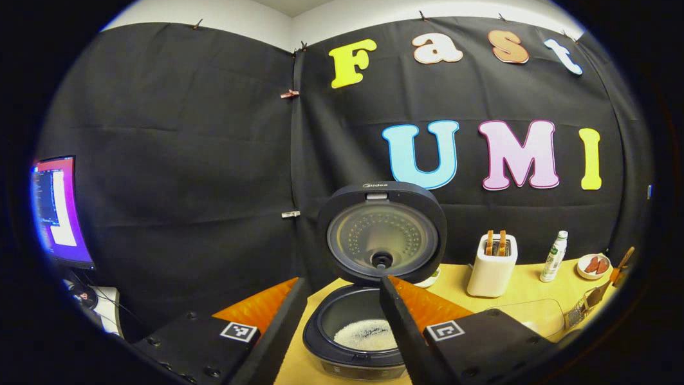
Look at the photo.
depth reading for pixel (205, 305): 61cm
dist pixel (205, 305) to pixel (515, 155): 144cm
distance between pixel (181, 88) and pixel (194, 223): 63cm
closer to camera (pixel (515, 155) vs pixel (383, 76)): pixel (515, 155)
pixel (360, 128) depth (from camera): 90cm
